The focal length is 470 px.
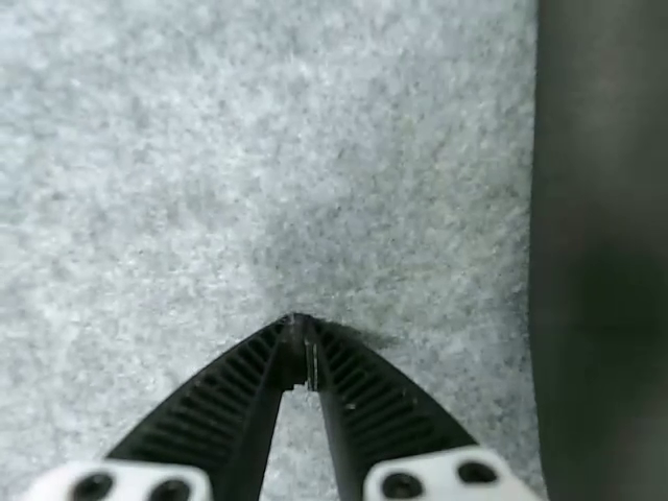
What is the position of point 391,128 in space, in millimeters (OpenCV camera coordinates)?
(15, -26, 106)

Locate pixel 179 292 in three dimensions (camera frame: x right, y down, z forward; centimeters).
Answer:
(-3.5, 1.1, 11.7)

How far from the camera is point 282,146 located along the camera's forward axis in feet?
0.353

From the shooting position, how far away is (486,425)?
127 mm

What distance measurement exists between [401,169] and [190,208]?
5.0 cm

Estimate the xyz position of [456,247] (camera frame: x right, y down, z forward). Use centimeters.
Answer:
(3.2, 0.0, 11.4)

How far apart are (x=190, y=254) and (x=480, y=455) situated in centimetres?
7.5

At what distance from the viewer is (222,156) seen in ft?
0.354

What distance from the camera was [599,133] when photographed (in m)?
0.104

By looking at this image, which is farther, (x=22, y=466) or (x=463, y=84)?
(x=22, y=466)

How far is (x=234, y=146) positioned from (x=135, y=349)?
5.7 cm

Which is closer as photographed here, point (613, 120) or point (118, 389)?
point (613, 120)

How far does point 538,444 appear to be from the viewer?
0.420ft

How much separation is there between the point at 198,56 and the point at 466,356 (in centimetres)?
9.5

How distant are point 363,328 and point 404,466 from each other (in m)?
0.046

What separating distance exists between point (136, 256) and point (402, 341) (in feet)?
0.225

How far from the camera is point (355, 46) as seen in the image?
0.102 meters

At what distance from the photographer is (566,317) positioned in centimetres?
11.6

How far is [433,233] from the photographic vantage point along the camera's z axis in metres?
0.113

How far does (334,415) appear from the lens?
0.303 ft
